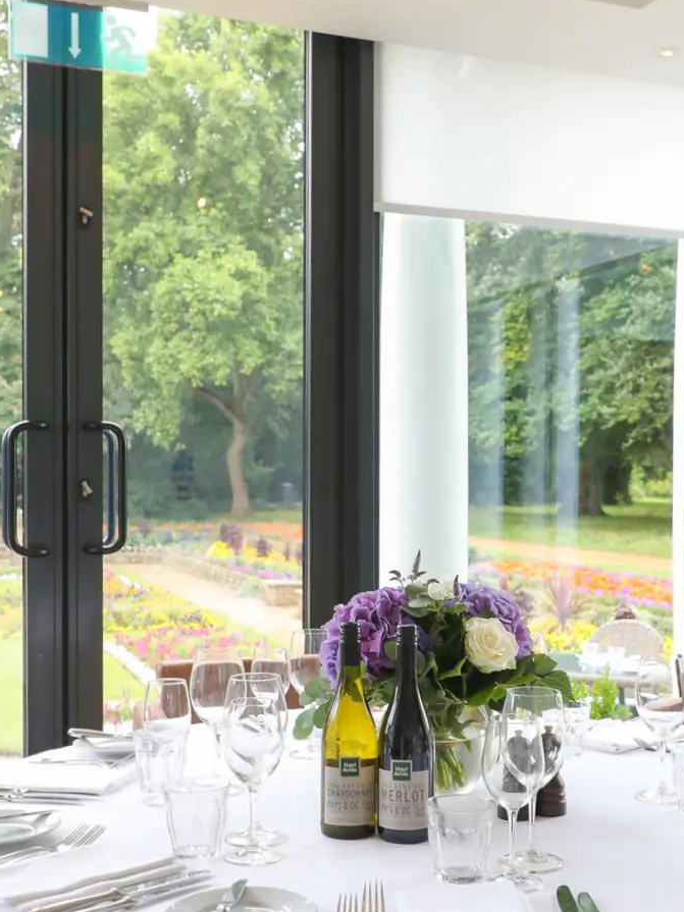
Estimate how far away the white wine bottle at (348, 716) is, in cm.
190.2
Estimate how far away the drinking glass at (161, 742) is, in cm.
194.0
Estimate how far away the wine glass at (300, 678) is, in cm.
248.4
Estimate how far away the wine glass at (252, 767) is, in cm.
181.3
